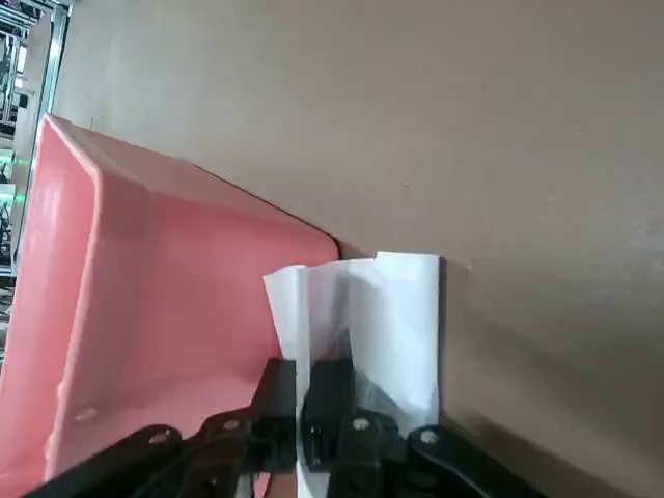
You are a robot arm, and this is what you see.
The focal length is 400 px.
### Estimate the camera's range to the pink tray at pixel (157,312). Measure in metres.
Maybe 0.132 m.

### Relative to the camera, is the tissue at pixel (389,323) nearer than the point at (517,469)?
No.

### Is the point at (230,143) located more distant from the camera compared to the point at (482,218)?
Yes.

### What is the direct line distance between the pink tray at pixel (157,312) and the point at (230,143)? Measure in metres.
Close to 0.185 m.

### please estimate depth for the point at (648,264)
Measure in metres.
Estimated at 0.102 m.

### How far into the scene is the point at (571,180), counting from the camera? Measure in metres.
Close to 0.118 m.

### how far away is the point at (75,169) from the camera in this shot
Measure in metres.
Depth: 0.298 m.

